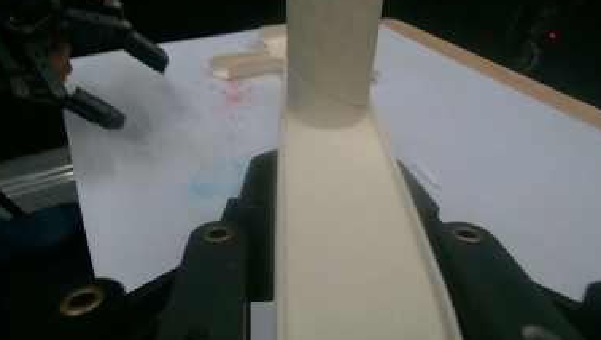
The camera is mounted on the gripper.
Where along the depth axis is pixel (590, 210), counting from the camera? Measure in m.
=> Somewhere near 0.284 m.
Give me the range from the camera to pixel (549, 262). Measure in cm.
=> 24.2 cm or so.
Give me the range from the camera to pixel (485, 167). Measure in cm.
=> It's 31.8 cm away.
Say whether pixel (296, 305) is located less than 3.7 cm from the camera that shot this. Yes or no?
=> No
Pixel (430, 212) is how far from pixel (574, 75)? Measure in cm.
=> Estimated: 191.4 cm.
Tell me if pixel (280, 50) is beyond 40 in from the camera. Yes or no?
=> No
